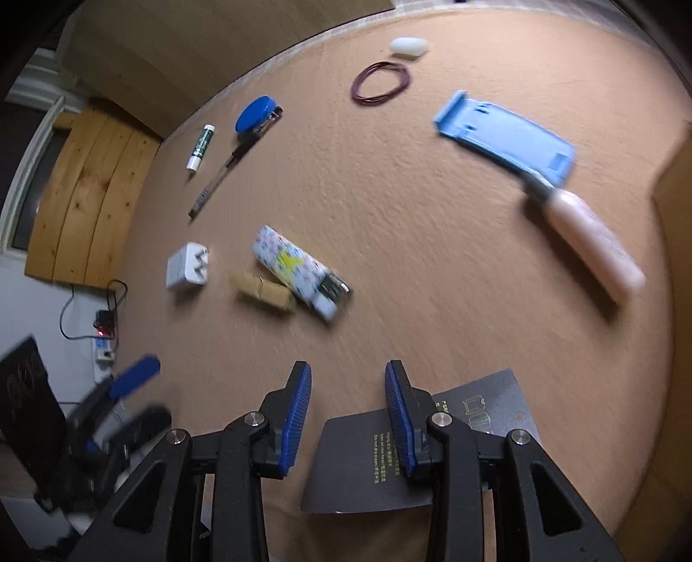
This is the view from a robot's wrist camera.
(1) is the blue phone stand at pixel (506, 133) closer than 5 cm to the camera
Solution: Nope.
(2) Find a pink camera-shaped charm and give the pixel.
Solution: This photo doesn't show any pink camera-shaped charm.
